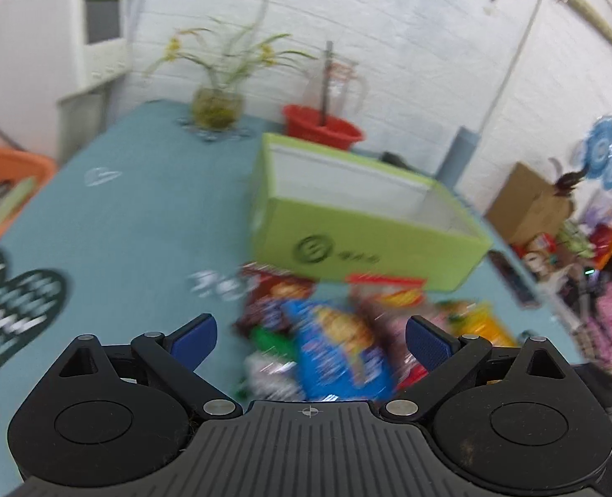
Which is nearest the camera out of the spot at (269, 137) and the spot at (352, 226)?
the spot at (352, 226)
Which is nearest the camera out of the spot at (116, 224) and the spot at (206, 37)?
the spot at (116, 224)
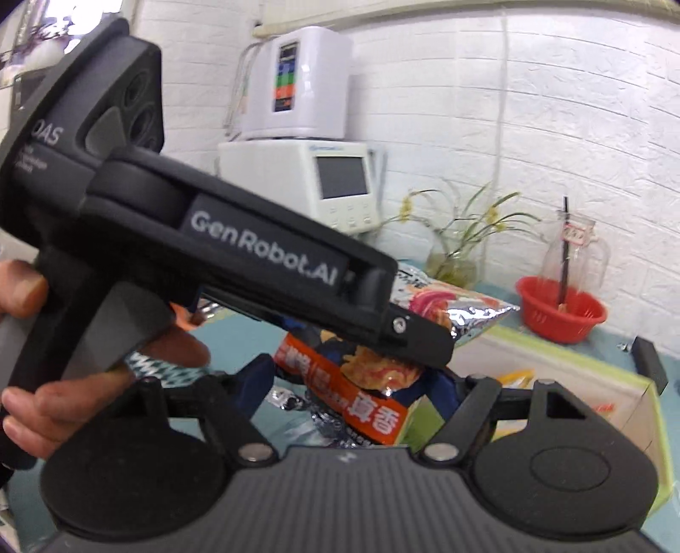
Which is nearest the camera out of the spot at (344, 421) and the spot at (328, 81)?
the spot at (344, 421)
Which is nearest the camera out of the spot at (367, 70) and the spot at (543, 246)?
the spot at (543, 246)
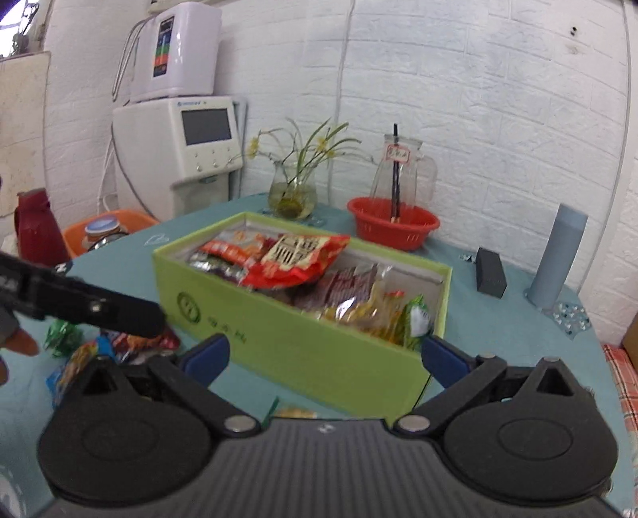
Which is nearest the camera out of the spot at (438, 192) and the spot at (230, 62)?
the spot at (438, 192)
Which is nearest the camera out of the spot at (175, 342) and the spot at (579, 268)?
the spot at (175, 342)
